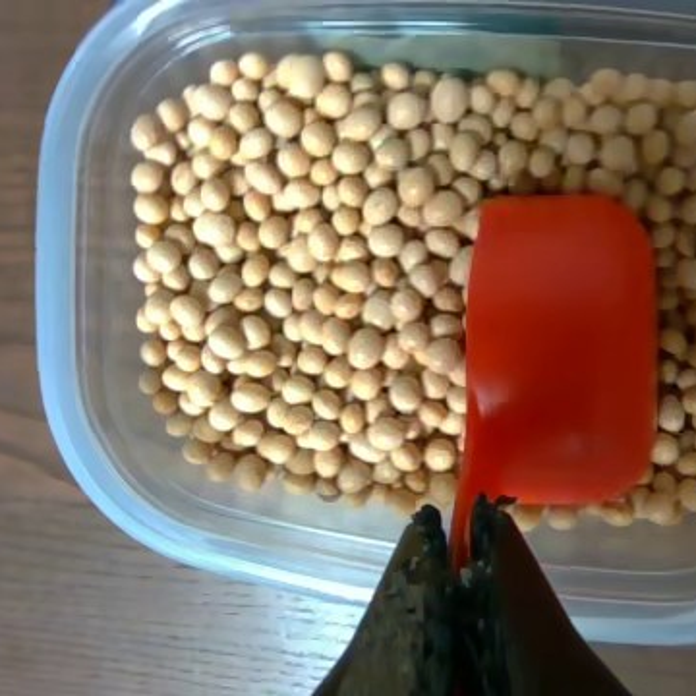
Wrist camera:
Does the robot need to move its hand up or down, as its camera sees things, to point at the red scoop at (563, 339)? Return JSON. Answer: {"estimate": "up"}
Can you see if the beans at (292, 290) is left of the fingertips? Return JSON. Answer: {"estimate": true}
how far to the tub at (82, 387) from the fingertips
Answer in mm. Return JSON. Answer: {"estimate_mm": 87}
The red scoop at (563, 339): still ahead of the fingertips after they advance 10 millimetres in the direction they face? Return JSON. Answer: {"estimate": true}
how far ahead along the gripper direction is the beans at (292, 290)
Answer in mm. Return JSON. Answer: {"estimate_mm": 55}
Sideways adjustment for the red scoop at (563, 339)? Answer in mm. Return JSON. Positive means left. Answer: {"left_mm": -22}
